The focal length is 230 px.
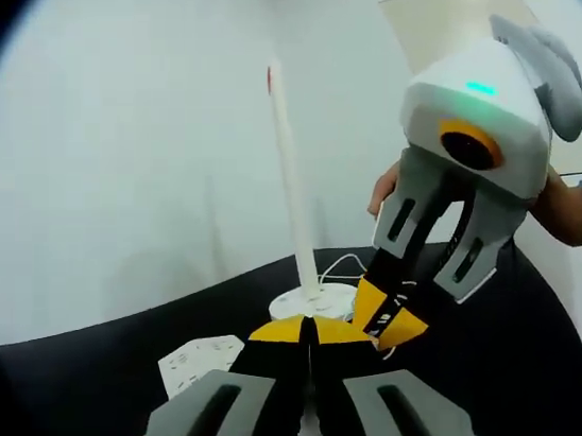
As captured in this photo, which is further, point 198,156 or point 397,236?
point 198,156

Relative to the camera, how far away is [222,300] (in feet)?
1.336

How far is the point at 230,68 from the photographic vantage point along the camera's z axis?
63.4 cm

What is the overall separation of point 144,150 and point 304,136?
54.2 cm

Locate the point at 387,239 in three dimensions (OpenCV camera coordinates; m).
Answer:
(0.054, 0.012, 0.118)

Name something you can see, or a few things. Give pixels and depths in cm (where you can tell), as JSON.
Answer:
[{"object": "power strip", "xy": [200, 361]}, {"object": "desk lamp", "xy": [296, 208], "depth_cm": 32.7}, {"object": "black table", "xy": [91, 367]}]

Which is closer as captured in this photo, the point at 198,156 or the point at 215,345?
the point at 215,345

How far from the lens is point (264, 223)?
0.692 meters

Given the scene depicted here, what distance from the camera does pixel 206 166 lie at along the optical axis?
562 mm

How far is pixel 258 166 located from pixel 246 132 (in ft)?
0.387

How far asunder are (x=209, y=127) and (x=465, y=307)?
68.7cm

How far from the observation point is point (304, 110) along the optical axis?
0.760 m

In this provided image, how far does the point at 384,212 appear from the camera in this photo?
11.9 centimetres

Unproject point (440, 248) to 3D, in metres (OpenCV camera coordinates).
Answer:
(0.343, 0.074, 0.434)

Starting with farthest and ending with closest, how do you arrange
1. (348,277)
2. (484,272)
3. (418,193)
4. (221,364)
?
(348,277), (221,364), (418,193), (484,272)

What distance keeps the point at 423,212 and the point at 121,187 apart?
535 mm

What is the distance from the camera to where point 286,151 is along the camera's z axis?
1.090ft

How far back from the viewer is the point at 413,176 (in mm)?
108
